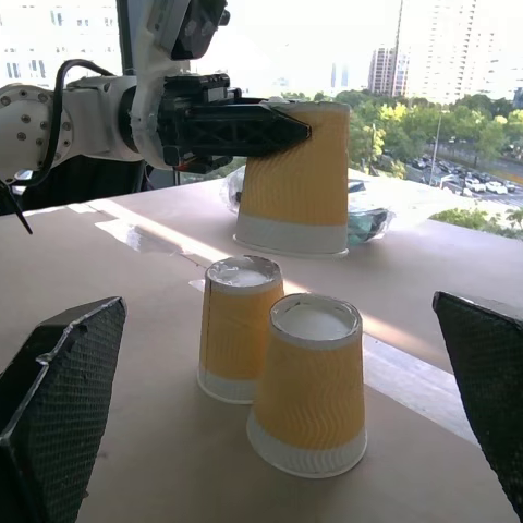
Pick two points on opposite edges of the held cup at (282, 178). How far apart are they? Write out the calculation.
True size ≈ 6.4 cm
Endpoints: (244, 177), (348, 180)
Apparent size = √((348 - 244)² + (180 - 177)²) = 104 px
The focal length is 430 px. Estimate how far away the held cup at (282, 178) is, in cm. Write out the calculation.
Distance = focal length × true size / apparent size = 430 × 6.4 / 104 = 26.5 cm
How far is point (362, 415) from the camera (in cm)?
24.9
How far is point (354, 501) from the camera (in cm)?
22.1
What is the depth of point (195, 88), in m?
0.26
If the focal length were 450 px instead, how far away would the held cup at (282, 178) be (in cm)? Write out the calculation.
Distance = focal length × true size / apparent size = 450 × 6.4 / 104 = 27.7 cm
